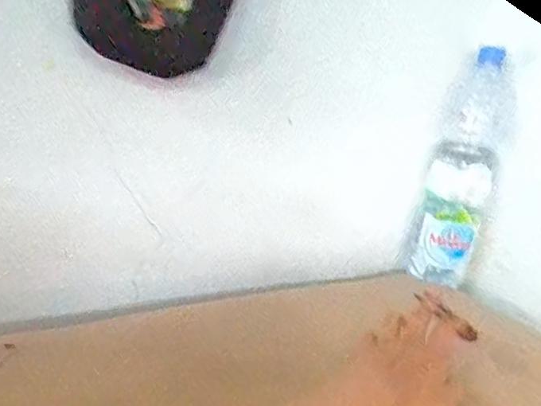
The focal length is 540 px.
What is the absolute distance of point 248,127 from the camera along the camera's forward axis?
26.81 inches

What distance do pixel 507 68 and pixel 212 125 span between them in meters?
0.390

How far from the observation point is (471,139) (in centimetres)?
74.0

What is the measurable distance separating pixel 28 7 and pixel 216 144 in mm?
274

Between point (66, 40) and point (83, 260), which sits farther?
point (83, 260)

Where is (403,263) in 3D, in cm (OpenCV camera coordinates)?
(19.0, 8.7, 78.8)

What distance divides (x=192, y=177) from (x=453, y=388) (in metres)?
0.382

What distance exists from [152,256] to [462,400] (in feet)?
1.334

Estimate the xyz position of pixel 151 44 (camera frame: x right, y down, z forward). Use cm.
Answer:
(-12.2, -16.3, 55.1)

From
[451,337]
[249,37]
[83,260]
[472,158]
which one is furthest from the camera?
[472,158]

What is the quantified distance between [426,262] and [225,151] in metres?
0.316

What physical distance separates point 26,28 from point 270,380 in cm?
40.0

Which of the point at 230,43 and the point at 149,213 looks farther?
the point at 149,213

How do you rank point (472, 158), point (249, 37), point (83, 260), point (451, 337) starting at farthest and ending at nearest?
point (472, 158) → point (83, 260) → point (249, 37) → point (451, 337)

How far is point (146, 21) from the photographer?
53.4 centimetres

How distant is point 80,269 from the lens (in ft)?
2.255

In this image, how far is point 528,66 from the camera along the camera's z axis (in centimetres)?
72.3

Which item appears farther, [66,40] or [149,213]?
[149,213]

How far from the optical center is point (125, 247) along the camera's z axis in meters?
0.690

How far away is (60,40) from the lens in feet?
1.913

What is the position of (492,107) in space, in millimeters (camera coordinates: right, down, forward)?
(288, -124, 727)

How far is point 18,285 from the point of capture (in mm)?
663

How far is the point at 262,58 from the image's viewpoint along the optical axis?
2.062ft
